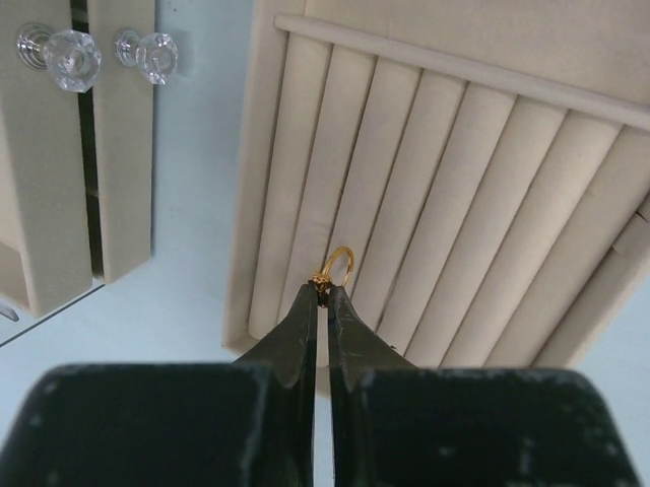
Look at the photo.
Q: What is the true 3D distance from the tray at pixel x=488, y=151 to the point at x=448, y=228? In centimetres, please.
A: It's about 3.0 cm.
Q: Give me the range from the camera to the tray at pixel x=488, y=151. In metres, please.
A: Approximately 0.126 m.
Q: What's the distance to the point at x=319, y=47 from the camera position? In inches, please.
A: The depth is 5.2 in.
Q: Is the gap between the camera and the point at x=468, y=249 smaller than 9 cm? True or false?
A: false
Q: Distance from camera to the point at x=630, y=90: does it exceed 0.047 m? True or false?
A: true
